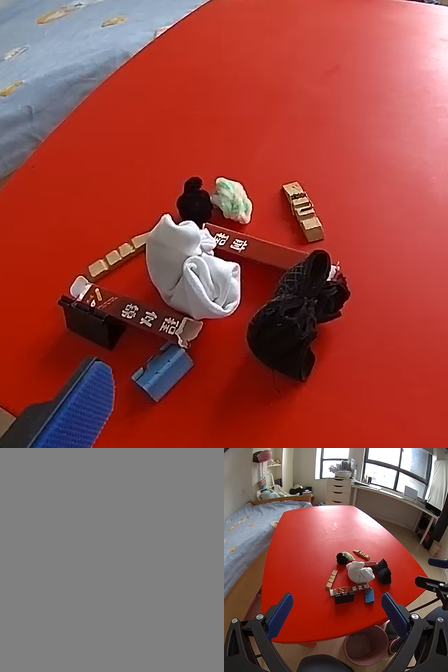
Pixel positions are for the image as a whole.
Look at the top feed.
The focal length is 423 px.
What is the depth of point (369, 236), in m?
0.280
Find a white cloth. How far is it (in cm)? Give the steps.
Position in the image: (191, 271)
Edges: (152, 231), (231, 314)
Apparent span = sqrt((231 - 152)^2 + (314 - 231)^2) = 115 px
Actual span ≈ 6.5 cm
Distance from the camera = focal length * actual span / apparent span = 423 * 6.5 / 115 = 23.9 cm
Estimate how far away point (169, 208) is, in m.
0.312
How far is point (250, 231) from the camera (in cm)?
29.1
